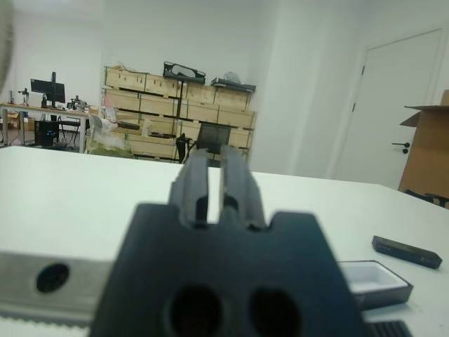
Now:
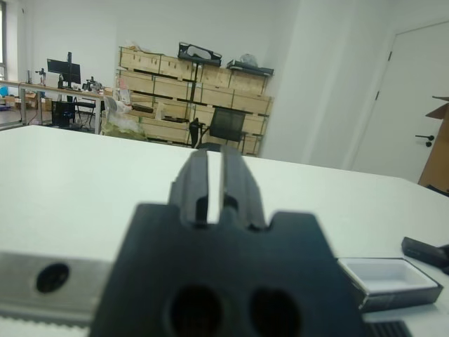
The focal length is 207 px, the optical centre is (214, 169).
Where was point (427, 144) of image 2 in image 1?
[404, 151]
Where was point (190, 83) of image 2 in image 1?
[176, 100]
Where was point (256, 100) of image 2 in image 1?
[240, 114]
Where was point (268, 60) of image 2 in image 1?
[250, 77]
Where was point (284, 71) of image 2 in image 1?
[265, 87]
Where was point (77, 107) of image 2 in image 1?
[61, 126]
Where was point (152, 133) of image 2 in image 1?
[139, 150]
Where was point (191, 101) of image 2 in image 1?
[178, 117]
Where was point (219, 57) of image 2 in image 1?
[203, 75]
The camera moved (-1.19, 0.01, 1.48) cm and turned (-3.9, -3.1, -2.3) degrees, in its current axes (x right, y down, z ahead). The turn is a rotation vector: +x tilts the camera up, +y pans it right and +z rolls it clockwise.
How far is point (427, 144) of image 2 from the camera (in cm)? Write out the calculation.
Match in image 1: (404, 151)
Lens distortion: too large to triangulate
Estimated depth: about 206.4 cm
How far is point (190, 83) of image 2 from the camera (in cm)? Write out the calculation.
Match in image 1: (176, 100)
Lens distortion: small
Corrected for the turn = (176, 100) rotated by (3.9, 3.1, 2.3) degrees = (190, 83)
Parallax in x = 190 - 190 = 0 px, too small to triangulate
Estimated depth: about 302.3 cm
